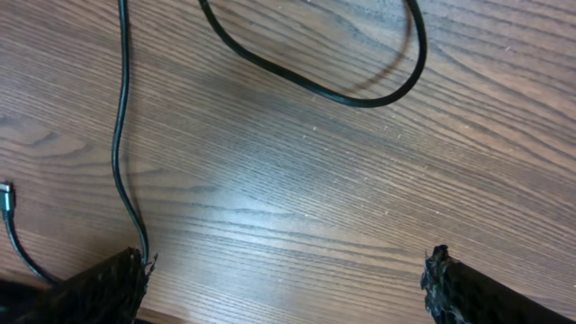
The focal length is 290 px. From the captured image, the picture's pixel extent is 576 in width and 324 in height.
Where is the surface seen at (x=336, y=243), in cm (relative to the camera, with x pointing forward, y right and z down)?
(27.0, 4.3, 7.5)

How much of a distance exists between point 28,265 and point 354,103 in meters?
0.375

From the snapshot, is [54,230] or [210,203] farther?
[54,230]

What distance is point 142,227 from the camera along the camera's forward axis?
27.9cm

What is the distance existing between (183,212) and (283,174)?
0.103 metres

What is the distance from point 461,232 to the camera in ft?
0.836

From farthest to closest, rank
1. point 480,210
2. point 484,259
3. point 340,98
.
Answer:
point 484,259 → point 480,210 → point 340,98

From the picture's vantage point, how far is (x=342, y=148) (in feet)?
0.757

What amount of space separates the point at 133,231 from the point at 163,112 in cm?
12.9

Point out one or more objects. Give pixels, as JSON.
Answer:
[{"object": "thin cord", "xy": [119, 135]}]

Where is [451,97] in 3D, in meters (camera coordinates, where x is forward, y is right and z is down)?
(0.208, 0.116, -0.046)

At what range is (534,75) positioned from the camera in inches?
7.80

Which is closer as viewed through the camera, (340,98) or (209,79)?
(340,98)

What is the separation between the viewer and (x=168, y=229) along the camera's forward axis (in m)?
0.278

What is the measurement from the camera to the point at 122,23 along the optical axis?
0.201 metres

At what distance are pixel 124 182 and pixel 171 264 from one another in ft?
0.319

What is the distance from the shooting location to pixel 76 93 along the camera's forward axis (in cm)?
22.7

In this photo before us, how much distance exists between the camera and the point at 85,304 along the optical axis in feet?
0.228
